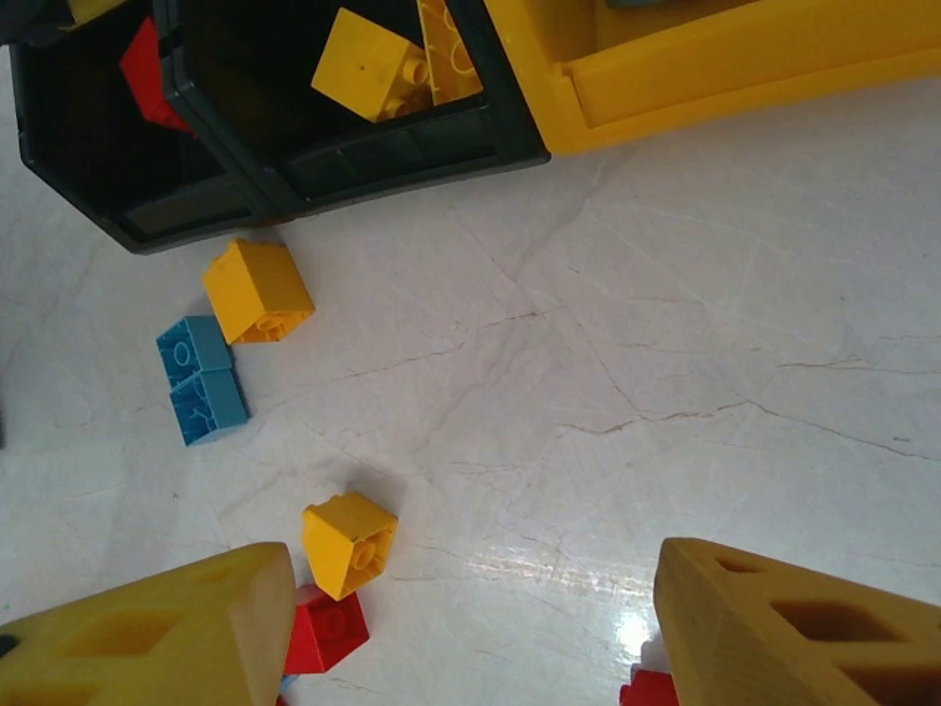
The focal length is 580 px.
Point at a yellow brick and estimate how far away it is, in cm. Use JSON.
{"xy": [256, 290], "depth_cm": 26.4}
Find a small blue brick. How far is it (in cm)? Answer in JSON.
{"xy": [208, 400], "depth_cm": 30.1}
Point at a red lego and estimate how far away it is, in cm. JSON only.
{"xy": [328, 631], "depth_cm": 27.0}
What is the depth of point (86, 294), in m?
0.40
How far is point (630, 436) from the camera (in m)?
0.21
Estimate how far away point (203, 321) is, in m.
0.31
